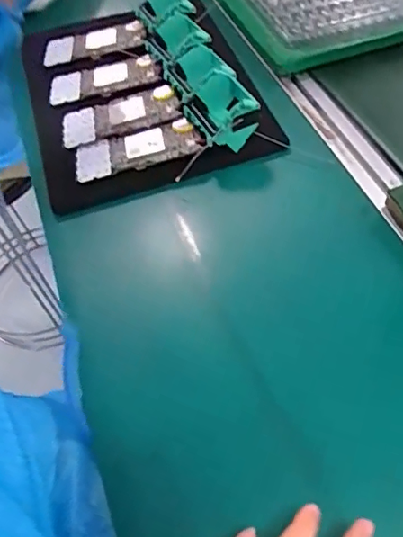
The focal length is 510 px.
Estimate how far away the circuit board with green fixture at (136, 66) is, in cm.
59.8
